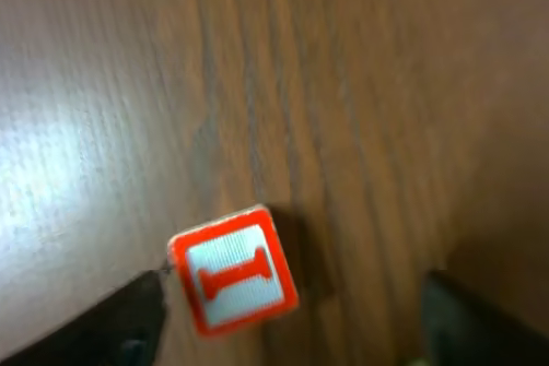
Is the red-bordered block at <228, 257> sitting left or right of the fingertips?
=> Left, that's it.
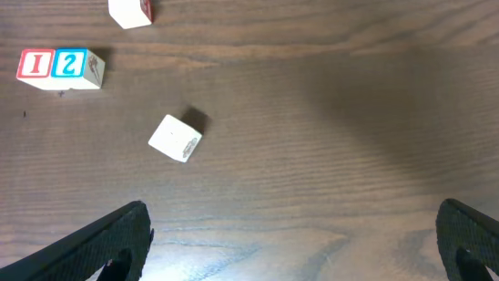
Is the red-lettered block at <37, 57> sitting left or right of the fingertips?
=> Left, that's it.
